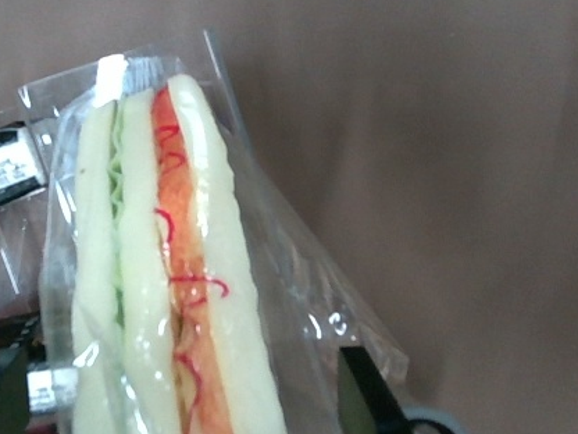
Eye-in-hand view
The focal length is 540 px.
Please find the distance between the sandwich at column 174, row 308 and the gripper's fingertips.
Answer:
0.9in
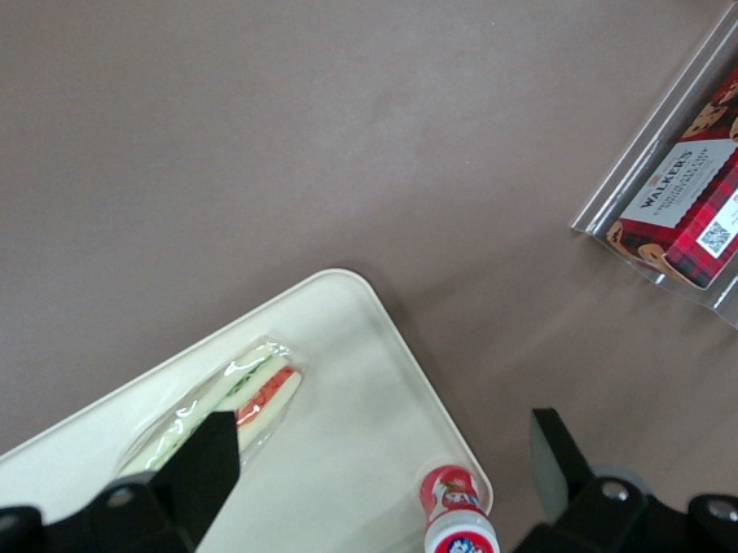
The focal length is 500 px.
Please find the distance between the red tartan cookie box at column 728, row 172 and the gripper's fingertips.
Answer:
10.7in
